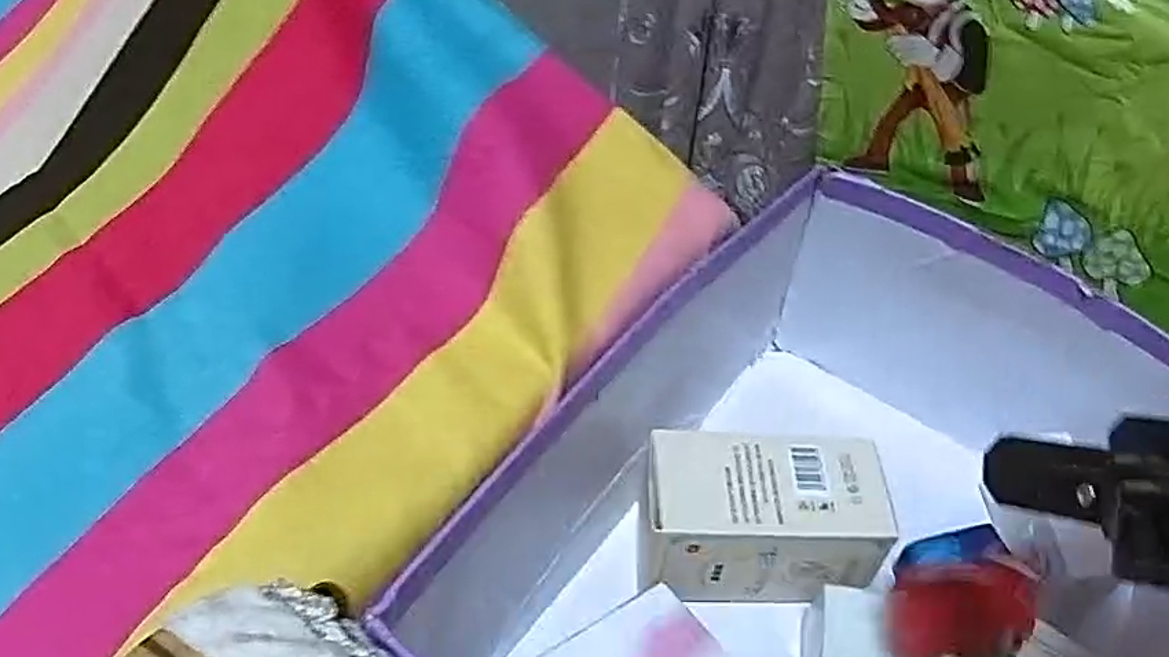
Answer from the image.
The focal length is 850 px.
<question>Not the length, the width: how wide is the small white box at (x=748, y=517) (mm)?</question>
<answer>approximately 66 mm</answer>
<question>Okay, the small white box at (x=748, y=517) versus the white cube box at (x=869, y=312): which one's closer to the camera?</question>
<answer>the small white box</answer>
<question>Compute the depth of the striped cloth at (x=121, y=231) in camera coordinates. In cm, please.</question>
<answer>approximately 30.9 cm</answer>
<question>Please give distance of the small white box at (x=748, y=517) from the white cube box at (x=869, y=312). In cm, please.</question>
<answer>approximately 15.4 cm</answer>
